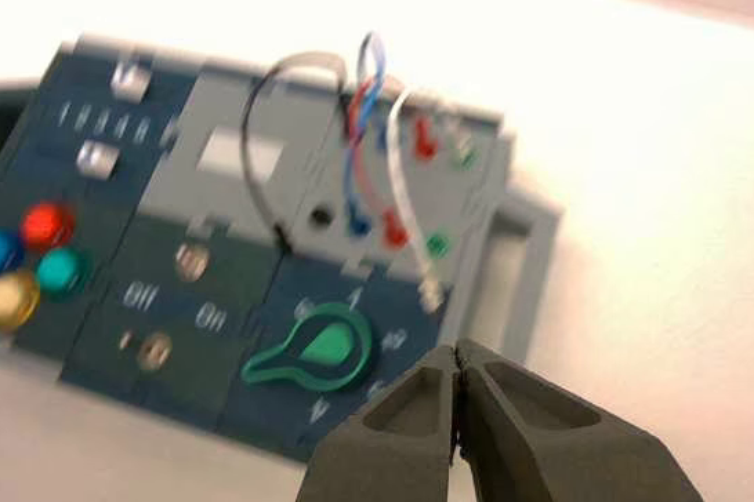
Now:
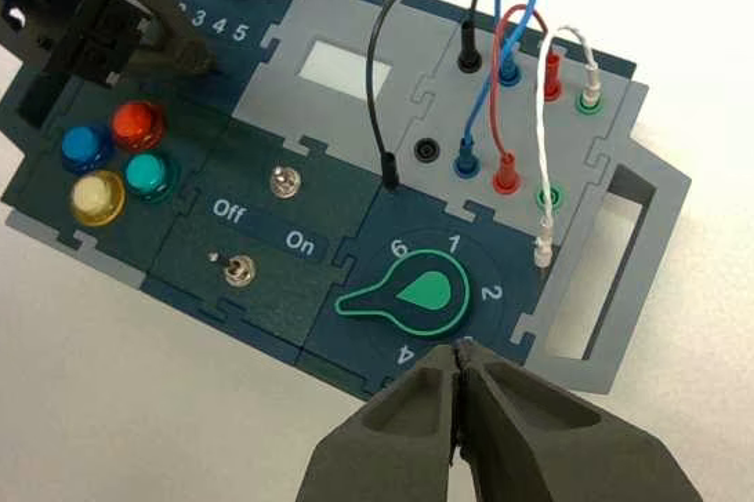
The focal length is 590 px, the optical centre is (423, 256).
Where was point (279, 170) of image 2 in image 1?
[186, 251]
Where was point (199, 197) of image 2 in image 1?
[111, 286]
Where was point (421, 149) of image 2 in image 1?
[316, 217]
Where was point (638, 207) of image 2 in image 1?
[518, 245]
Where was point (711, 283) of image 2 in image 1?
[603, 307]
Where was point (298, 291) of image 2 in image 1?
[212, 363]
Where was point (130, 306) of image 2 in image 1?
[54, 403]
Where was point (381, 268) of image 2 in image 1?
[287, 331]
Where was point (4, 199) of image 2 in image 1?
out of view
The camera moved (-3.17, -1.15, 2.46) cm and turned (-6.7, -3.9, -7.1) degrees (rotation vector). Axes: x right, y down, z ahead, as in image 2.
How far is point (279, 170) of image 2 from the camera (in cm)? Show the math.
Match in image 1: (186, 251)
Lens distortion: small
With the camera's turn undone = (186, 251) rotated by (6.7, 3.9, 7.1) degrees = (236, 156)
Shift in x = 236 - 279 = -43 px
Pixels from centre = 236 - 423 = -187 px
Depth = (focal length * move right - pixels from centre * move ahead) / shift = (590 * (-3.17) - (-187) * 2.46) / (-43) = (-1870.3 - (-460.02)) / (-43) = -1410.28 / (-43) = 32.8 cm
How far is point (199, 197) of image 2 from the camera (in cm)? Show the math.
Match in image 1: (111, 286)
Lens distortion: small
With the camera's turn undone = (111, 286) rotated by (6.7, 3.9, 7.1) degrees = (162, 182)
Shift in x = 162 - 199 = -37 px
Pixels from centre = 162 - 423 = -261 px
Depth = (focal length * move right - pixels from centre * move ahead) / shift = (590 * (-3.17) - (-261) * 2.46) / (-37) = (-1870.3 - (-642.06)) / (-37) = -1228.24 / (-37) = 33.2 cm
